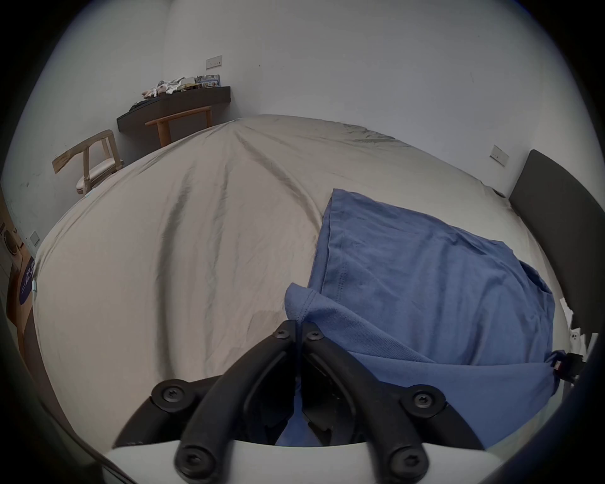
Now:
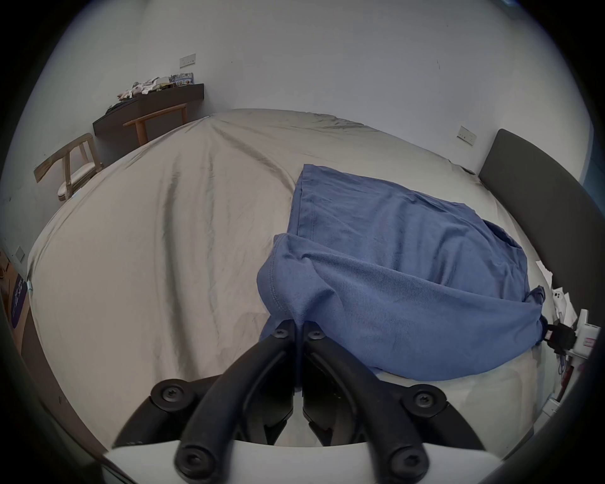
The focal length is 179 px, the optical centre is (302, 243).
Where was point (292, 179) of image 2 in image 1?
[318, 209]
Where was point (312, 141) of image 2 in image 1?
[343, 157]
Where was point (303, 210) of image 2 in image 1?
[331, 260]
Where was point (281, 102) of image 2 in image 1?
[309, 110]
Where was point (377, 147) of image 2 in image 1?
[411, 166]
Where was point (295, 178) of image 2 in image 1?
[322, 207]
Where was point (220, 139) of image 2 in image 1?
[240, 148]
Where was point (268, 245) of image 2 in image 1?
[282, 308]
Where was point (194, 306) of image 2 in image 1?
[190, 376]
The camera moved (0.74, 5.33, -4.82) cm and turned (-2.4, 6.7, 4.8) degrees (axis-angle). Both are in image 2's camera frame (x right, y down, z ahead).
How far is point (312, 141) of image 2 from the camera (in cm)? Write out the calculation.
Same point in image 1: (343, 157)
Lens distortion: too large to triangulate
Depth by eye ≈ 51.5 cm
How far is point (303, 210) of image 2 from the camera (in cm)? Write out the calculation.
Same point in image 1: (331, 260)
Lens distortion: small
Without the rotation = (331, 260) rotated by (2.4, -6.7, -4.8) degrees = (311, 251)
Shift in y = 251 − 210 = 41 px
Pixels from centre = 251 − 243 = 8 px
Depth = (focal length × move down − pixels from centre × move ahead) / shift = (179 × 5.33 − 8 × (-4.82)) / 41 = (954.07 − (-38.56)) / 41 = 992.63 / 41 = 24.2 cm
